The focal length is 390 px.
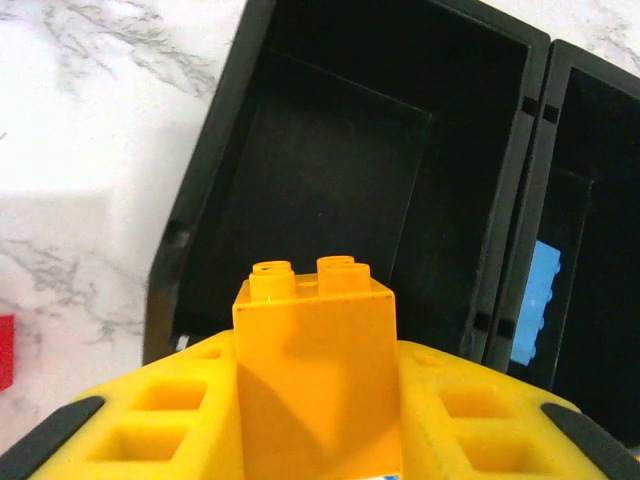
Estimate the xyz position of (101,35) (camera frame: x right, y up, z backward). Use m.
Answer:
(-0.110, 0.102, -0.196)

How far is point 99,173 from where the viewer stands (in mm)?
191

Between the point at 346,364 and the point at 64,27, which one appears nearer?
the point at 346,364

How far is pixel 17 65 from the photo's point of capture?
0.610 feet

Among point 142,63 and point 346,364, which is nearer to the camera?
point 346,364

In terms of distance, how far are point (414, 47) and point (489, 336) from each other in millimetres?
130

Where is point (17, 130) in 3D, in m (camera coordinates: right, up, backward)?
(-0.143, 0.051, -0.184)

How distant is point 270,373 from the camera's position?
0.074 meters

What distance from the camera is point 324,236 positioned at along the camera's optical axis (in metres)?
0.212

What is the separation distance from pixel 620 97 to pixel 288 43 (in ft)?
0.523

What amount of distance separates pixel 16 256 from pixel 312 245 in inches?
5.53

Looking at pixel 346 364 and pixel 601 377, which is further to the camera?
pixel 601 377

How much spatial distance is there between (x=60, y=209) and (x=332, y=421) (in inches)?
6.91

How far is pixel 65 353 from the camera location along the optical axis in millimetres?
182

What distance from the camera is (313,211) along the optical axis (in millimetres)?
212

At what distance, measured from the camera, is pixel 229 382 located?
0.229 feet

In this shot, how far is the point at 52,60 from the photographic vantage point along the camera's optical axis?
0.622 feet
